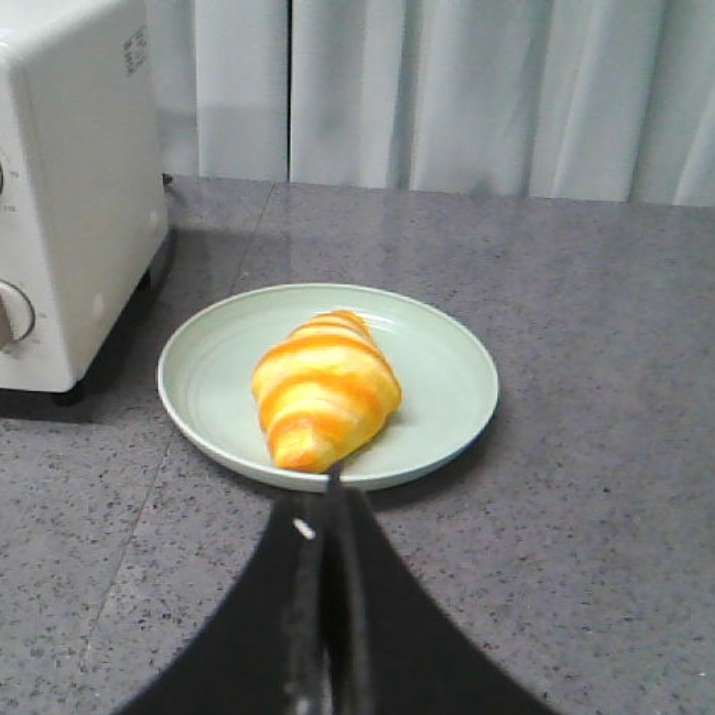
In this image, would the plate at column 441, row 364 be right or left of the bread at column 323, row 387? right
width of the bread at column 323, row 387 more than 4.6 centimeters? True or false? true
